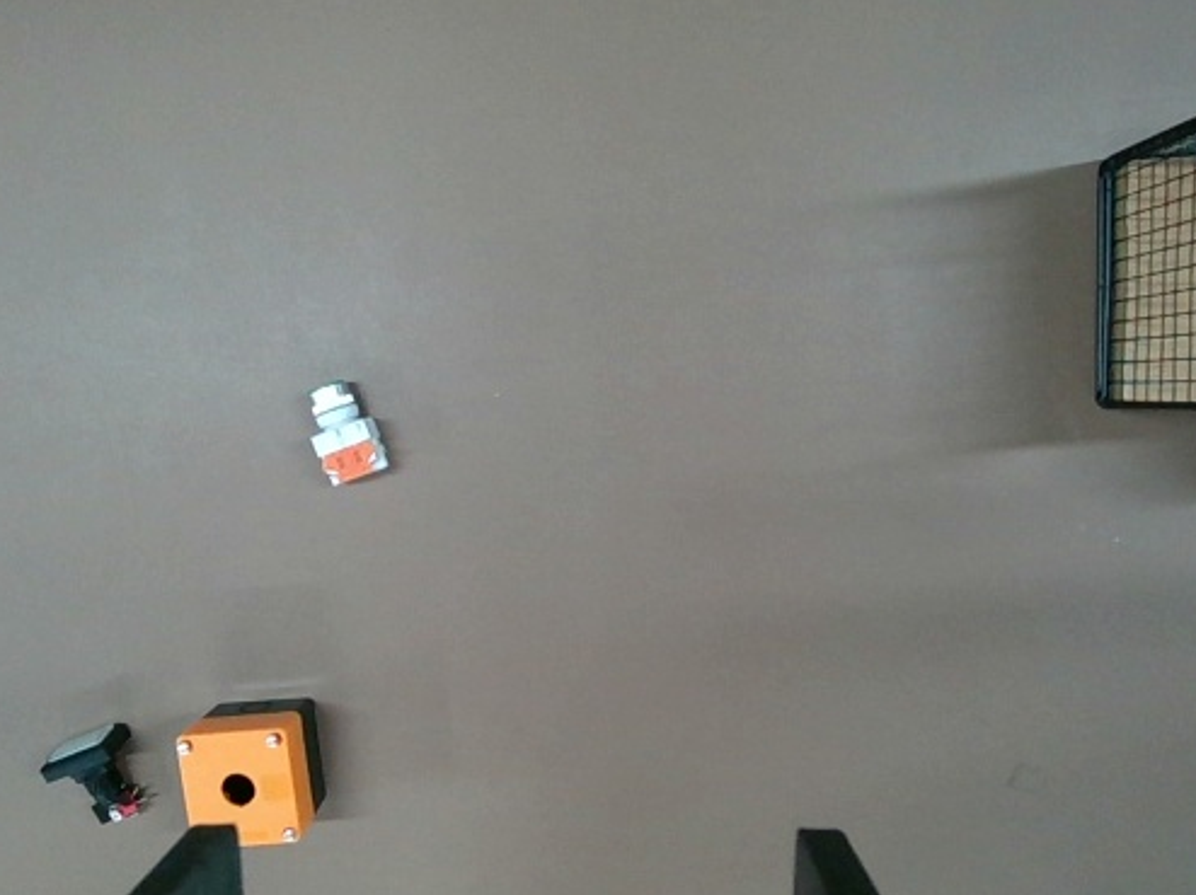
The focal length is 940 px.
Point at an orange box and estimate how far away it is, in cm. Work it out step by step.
Position in the image: (248, 758)
Edge pixels: (183, 782), (320, 766)
Apparent size = √((320 - 183)² + (782 - 766)²) = 138 px
Real size ≈ 8.6 cm
Depth = focal length · real size / apparent size = 940 · 8.6 / 138 = 58.6 cm
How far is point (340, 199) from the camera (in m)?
0.60
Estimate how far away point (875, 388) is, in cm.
61.6
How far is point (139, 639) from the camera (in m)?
0.64
